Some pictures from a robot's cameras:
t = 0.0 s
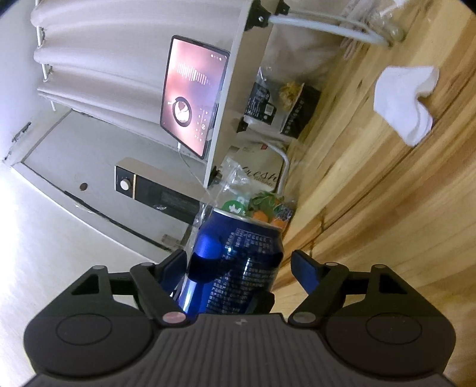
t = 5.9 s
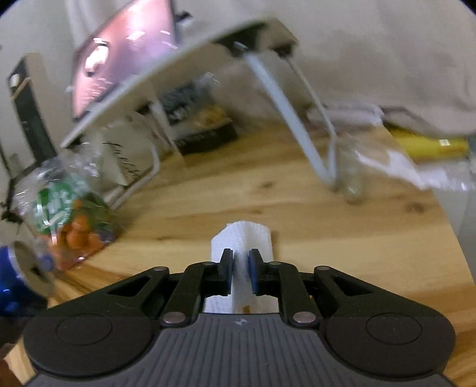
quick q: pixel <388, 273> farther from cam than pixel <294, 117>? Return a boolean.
false
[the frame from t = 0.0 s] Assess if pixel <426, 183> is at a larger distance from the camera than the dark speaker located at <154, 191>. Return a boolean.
false
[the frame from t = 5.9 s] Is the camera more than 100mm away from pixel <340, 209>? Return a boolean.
true
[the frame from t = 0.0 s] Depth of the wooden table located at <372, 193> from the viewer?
About 186mm from the camera.
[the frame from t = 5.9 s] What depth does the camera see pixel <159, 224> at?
It's about 335mm away.
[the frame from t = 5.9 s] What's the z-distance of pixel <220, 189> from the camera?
The depth is 365mm.
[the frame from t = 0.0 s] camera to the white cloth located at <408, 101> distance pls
Roughly 139mm from the viewpoint.
